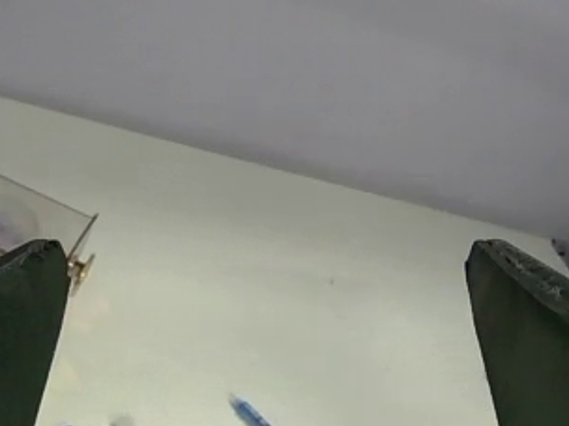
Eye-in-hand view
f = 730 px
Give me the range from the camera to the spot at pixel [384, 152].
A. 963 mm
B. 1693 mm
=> A.
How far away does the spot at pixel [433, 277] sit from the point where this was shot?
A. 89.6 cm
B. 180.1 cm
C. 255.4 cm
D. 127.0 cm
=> A.
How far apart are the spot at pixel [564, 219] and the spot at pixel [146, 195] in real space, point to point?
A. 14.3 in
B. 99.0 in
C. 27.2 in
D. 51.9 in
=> C.
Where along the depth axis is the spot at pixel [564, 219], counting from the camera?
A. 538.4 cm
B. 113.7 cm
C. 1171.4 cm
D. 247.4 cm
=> B.
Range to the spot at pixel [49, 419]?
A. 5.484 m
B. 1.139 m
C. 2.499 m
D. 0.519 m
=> D.
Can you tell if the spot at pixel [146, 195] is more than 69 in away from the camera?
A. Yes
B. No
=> B.
